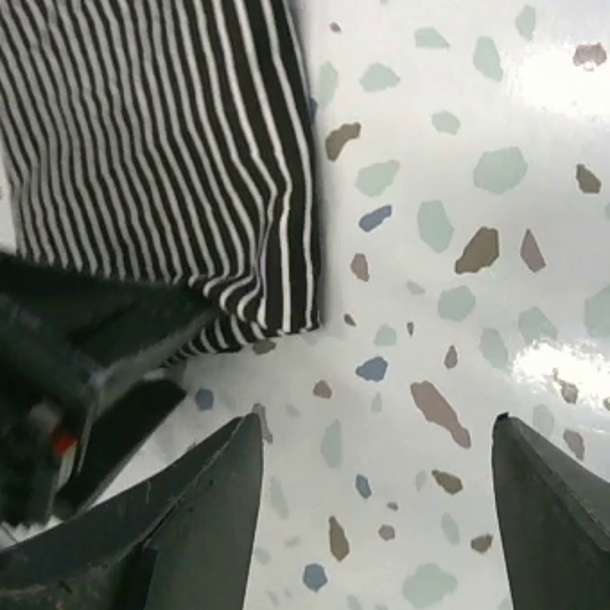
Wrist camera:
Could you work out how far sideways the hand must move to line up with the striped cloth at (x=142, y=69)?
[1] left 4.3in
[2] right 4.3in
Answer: 1
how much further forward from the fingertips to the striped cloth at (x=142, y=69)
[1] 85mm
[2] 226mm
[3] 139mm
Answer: 2
